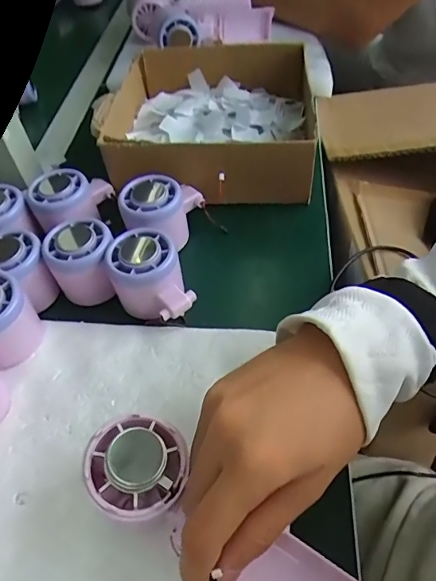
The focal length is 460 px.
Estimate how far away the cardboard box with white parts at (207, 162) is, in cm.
48.6
